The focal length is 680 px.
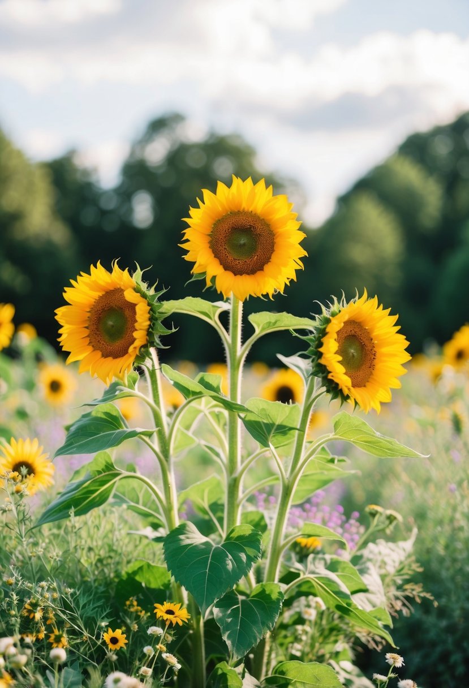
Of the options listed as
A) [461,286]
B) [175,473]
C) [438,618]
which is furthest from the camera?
[461,286]

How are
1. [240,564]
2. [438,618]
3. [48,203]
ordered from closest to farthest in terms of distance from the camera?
[240,564] < [438,618] < [48,203]

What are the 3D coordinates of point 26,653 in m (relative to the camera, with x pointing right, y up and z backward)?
(-0.60, -0.89, -1.96)

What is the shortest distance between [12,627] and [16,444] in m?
0.80

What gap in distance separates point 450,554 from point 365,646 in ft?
2.34

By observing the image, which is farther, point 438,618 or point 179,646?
point 438,618

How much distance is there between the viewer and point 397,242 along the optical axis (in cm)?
2717

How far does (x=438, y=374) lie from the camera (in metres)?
6.82

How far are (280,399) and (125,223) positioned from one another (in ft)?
85.2

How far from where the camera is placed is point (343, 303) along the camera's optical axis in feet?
7.36

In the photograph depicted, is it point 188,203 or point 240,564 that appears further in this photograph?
point 188,203

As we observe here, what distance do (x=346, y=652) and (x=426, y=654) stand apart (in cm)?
102

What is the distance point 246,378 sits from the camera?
1159 centimetres

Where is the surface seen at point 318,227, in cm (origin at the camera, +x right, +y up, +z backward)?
(363, 503, -2931)

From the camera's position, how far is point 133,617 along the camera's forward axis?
7.69ft

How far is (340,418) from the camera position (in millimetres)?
2238

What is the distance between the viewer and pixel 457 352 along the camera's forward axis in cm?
624

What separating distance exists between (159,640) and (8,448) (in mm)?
1026

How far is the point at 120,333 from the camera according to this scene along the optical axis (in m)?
2.21

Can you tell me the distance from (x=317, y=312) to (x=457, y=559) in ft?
64.3

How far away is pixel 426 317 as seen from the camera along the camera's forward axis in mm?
25203

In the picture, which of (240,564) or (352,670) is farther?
(352,670)

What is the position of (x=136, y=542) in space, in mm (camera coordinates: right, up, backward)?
(-418, -849, -2908)
